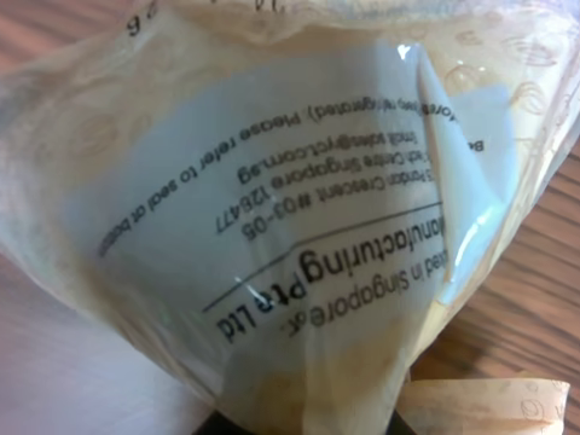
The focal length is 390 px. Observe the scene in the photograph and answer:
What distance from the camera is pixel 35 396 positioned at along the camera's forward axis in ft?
0.479

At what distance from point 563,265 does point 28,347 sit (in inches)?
8.00

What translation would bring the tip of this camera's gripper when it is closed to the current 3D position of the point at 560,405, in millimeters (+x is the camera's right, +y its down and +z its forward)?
(104, 41, 56)

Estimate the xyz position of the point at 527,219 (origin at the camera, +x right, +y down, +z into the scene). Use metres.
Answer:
(0.090, 0.001, 0.145)

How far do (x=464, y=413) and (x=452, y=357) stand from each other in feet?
0.068

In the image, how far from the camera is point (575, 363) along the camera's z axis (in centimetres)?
15.8

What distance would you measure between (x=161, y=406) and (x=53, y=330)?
4.8 cm

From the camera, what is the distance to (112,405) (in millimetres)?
149

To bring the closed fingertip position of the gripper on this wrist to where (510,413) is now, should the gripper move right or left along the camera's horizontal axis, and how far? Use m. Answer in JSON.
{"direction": "right", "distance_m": 0.080}

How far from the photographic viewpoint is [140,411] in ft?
0.491

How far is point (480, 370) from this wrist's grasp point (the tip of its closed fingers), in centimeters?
10.0

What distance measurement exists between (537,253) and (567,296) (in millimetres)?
24

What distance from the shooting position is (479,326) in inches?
5.98

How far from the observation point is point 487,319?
15.2 cm

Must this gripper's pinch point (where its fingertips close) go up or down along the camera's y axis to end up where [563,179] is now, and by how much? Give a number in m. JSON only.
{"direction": "up", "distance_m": 0.049}

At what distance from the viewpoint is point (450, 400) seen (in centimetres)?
14.1

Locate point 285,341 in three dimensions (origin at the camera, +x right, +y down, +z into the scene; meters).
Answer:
(-0.001, 0.025, 0.079)

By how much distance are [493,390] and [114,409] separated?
143 millimetres

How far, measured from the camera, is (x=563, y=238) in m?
0.147

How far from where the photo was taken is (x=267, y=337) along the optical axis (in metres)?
0.080

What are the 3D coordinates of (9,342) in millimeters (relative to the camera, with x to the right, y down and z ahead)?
(-99, 44, 141)

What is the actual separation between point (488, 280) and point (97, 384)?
6.01 inches
